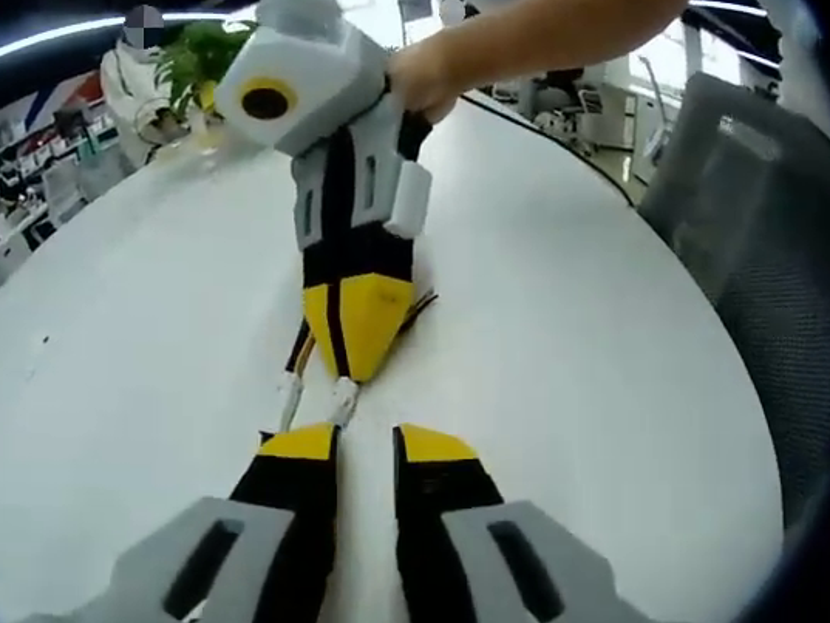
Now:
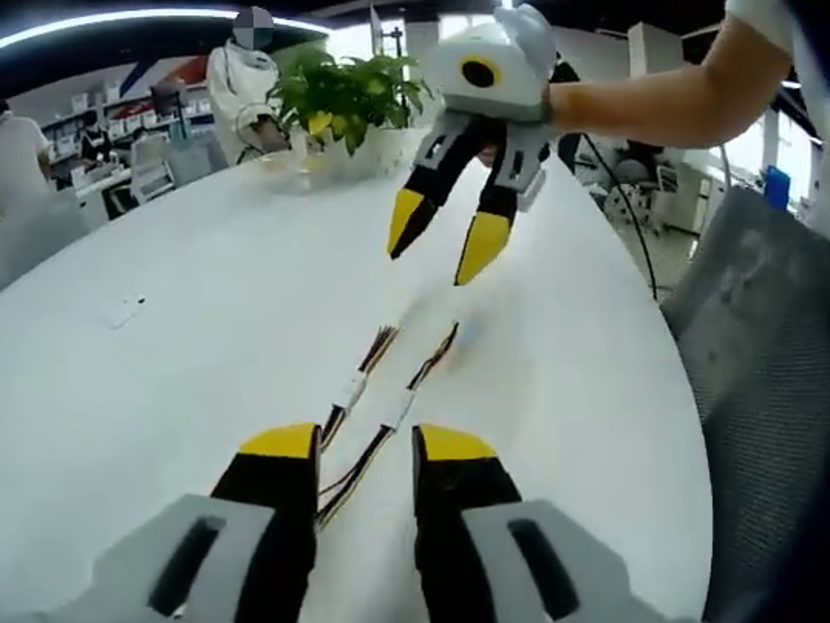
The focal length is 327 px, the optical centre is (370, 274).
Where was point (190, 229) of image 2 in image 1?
[96, 244]
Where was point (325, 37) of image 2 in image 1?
[220, 22]
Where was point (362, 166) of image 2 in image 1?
hidden
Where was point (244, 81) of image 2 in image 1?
[139, 79]
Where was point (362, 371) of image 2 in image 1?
[291, 371]
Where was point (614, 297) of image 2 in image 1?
[587, 213]
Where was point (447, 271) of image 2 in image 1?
hidden
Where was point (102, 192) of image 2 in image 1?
[23, 233]
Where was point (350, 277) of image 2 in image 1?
[264, 251]
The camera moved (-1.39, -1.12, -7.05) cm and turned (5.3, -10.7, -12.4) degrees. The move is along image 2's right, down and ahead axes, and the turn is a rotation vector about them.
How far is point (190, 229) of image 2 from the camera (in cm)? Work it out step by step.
In image 1: (96, 244)
Lens distortion: too large to triangulate
Depth ≈ 55.8 cm
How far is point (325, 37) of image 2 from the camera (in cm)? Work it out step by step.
In image 1: (220, 22)
Lens distortion: too large to triangulate
Depth ≈ 477.9 cm
